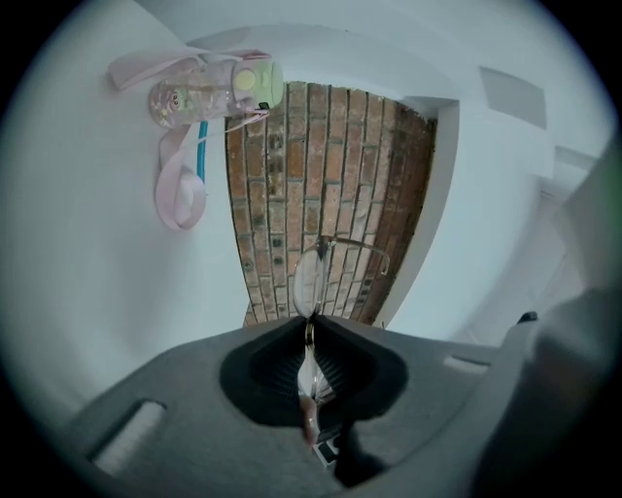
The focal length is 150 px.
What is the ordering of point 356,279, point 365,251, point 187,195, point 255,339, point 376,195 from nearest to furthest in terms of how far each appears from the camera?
point 255,339 → point 187,195 → point 376,195 → point 365,251 → point 356,279

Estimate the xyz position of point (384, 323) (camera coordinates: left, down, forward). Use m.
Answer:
(-0.410, 0.428, 0.716)

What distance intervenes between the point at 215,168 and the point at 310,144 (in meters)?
0.273

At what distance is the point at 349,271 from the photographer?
0.631 metres

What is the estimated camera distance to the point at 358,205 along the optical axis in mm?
487

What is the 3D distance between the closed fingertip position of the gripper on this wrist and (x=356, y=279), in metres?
0.596

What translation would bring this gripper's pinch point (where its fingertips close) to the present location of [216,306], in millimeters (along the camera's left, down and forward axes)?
(264, 110, 232)

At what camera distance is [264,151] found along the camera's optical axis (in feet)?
1.220

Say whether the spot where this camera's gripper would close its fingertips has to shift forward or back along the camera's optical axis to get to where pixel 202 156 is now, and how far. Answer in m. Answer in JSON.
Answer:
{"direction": "forward", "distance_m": 0.132}

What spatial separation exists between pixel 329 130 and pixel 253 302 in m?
0.753

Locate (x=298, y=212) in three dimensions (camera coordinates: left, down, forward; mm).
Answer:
(40, -113, 473)

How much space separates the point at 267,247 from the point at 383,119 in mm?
591

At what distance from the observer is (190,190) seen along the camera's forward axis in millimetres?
224

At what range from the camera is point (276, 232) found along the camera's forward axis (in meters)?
0.497

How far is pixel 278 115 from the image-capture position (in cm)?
32.8

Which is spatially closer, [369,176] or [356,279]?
[369,176]

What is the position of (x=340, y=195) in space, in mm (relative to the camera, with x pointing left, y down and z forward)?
(-98, -171, 463)

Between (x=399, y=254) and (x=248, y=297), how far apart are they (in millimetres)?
718

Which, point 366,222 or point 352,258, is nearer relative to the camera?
point 366,222

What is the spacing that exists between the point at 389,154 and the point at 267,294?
73.1cm

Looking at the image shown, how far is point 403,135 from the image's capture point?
0.380 meters

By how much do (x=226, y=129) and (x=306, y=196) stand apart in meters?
0.320

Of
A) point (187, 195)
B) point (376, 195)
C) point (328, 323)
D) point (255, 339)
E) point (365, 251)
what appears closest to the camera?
point (255, 339)

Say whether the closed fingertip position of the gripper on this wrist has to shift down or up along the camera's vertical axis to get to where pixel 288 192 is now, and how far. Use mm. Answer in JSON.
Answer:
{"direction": "up", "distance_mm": 224}

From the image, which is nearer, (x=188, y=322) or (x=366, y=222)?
(x=188, y=322)

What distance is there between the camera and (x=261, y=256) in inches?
21.02

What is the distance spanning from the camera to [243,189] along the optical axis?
0.414 metres
